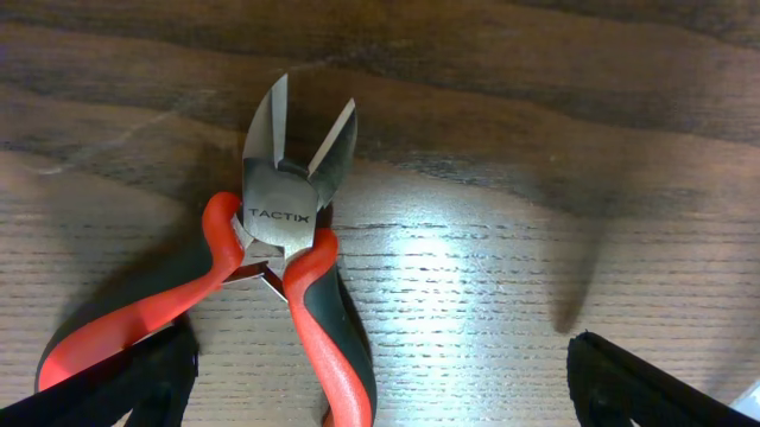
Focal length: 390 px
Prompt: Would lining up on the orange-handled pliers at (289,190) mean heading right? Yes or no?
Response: No

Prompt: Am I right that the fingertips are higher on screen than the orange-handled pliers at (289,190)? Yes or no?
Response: No

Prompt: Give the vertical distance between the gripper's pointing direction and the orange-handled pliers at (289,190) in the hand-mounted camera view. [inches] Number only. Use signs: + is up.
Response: 1.8

